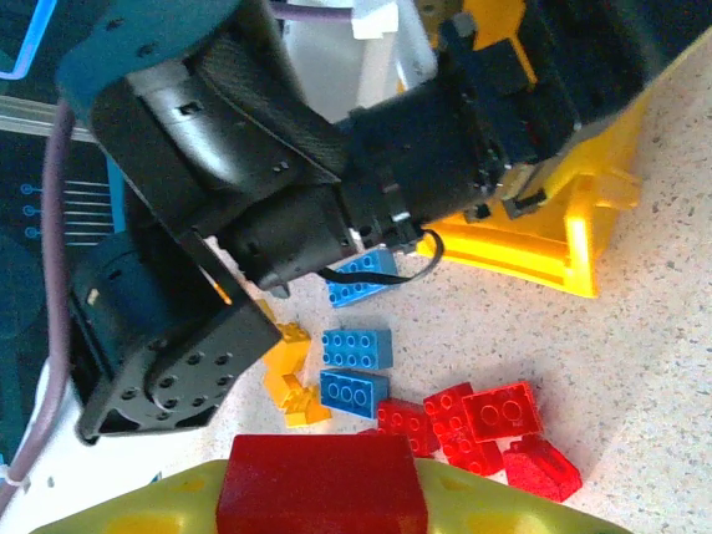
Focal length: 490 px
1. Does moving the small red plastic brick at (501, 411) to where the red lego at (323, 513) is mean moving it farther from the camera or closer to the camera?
closer
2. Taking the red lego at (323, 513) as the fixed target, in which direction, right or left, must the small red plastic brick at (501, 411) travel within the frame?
left
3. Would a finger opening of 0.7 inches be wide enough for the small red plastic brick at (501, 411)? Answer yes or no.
no
